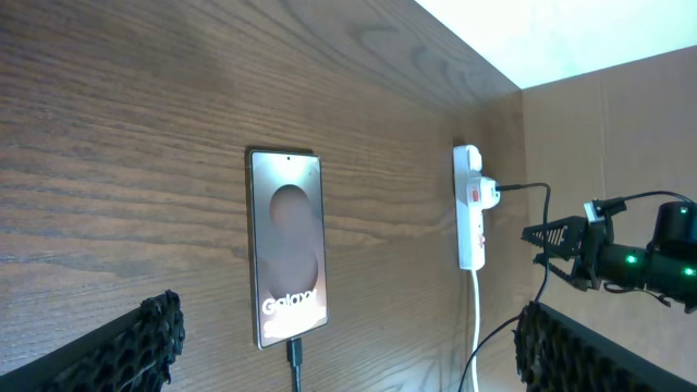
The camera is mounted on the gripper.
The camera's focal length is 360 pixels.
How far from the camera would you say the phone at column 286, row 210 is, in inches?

12.2

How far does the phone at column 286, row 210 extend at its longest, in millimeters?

159

